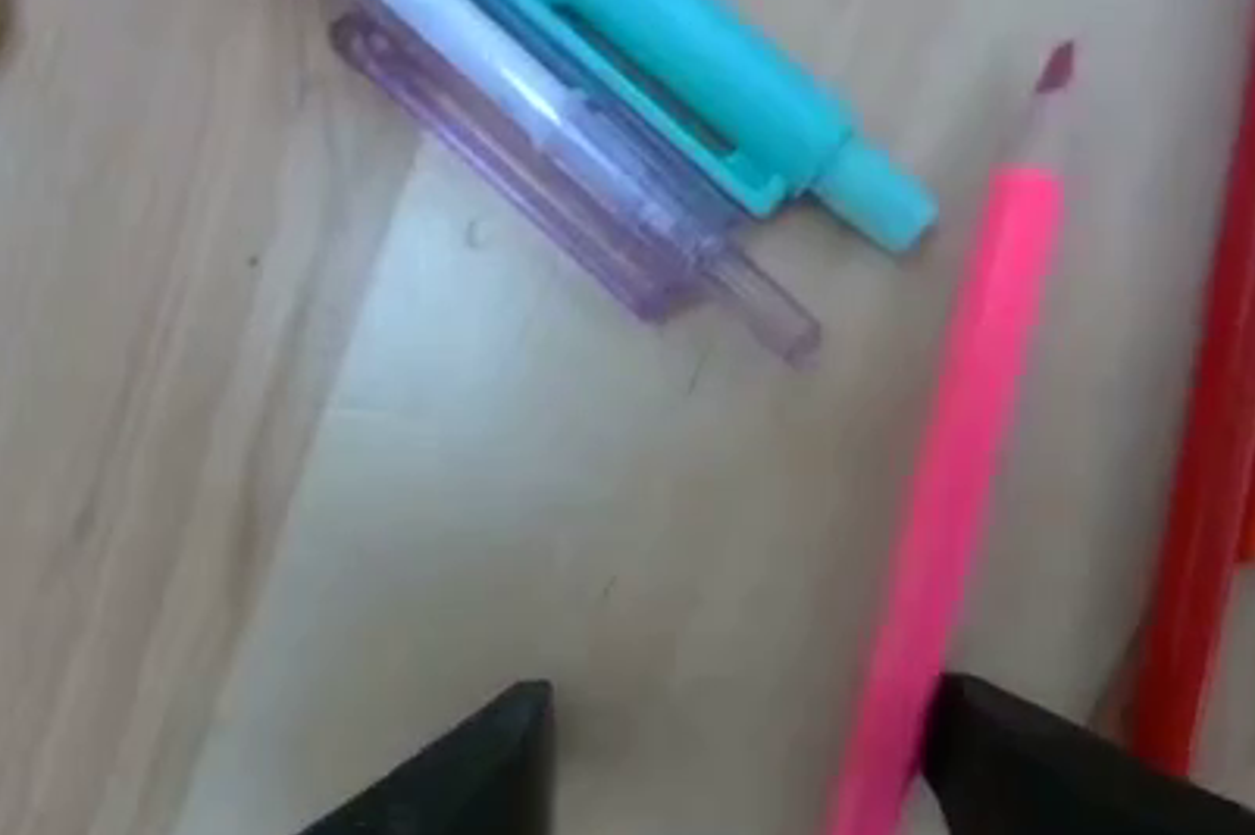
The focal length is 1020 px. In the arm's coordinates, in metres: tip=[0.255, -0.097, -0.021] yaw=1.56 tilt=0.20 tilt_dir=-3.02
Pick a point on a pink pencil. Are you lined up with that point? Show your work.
Pink pencil: at (937, 539)
Spot straight below the gripper: (741, 723)
Offset right in the image ~ 0.017 m
Offset up in the image ~ 0.022 m
Image right, in the arm's axes = (cos(yaw), sin(yaw)) = (cos(1.56), sin(1.56)) = (0.011, 1.000)
Image up, in the arm's axes = (-sin(yaw), cos(yaw)) = (-1.000, 0.011)
Move = offset right * image right + offset up * image up = 0.017 * (0.011, 1.000) + 0.022 * (-1.000, 0.011) = (-0.022, 0.017) m
Goal = tip + move = (0.255, -0.097) + (-0.022, 0.017) = (0.233, -0.080) m
Length of the move = sqrt((-0.022)**2 + 0.017**2) = 0.028 m
Lined up (within 0.02 m)? 0.028 >= 0.02, so no
